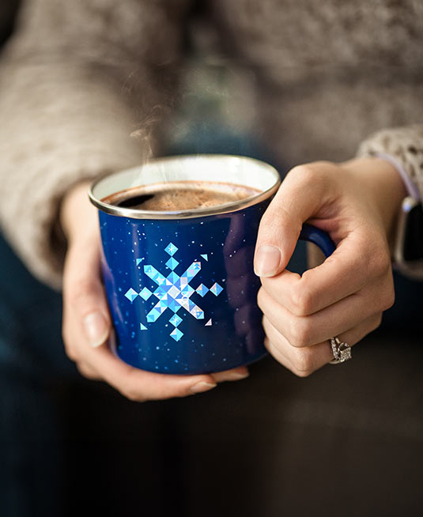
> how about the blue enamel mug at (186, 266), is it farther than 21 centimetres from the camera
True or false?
True.
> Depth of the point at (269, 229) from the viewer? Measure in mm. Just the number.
332
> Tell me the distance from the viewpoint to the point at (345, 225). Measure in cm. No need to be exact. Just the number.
35
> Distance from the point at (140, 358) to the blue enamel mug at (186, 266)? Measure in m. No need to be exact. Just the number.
0.06
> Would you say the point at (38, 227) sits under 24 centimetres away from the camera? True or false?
False.
